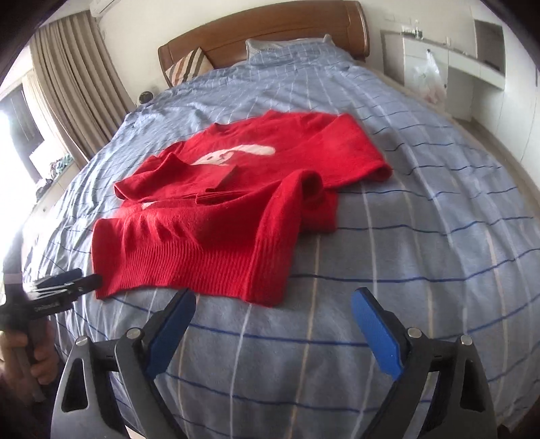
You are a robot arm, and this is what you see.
Q: what's the gap in depth from the red sweater located at column 209, row 216 to the spot at pixel column 178, row 170
A: Roughly 133 millimeters
Q: The spot at pixel column 329, row 321: more than 300 millimeters from the lens or not? True or false?
A: False
Q: What distance separates the spot at pixel column 229, row 64 from the camera?
A: Roughly 1284 millimeters
Q: I'm trying to figure out if the spot at pixel column 305, row 404 or the spot at pixel column 139, row 176 is closer to the camera. Which?
A: The spot at pixel column 305, row 404
